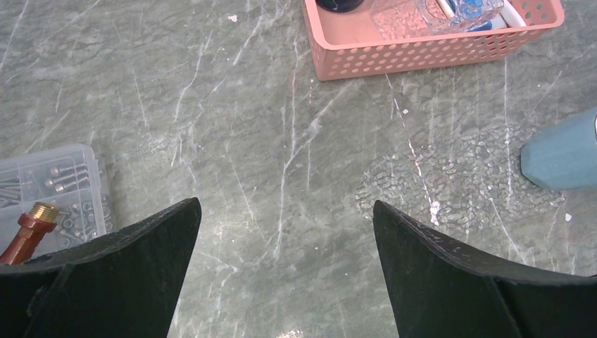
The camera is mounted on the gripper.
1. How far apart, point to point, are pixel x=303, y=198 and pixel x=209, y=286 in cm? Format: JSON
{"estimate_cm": 14.2}
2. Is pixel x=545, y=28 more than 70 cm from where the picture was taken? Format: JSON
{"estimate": false}
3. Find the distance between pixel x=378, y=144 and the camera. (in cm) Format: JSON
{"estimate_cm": 38.2}
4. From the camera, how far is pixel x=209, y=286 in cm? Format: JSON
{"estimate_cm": 33.1}
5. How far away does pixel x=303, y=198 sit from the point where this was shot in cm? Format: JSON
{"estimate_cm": 36.0}
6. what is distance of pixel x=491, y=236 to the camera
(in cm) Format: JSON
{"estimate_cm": 36.9}
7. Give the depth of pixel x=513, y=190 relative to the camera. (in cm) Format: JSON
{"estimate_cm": 38.3}
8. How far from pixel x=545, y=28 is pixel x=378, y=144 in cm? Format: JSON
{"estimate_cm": 22.4}
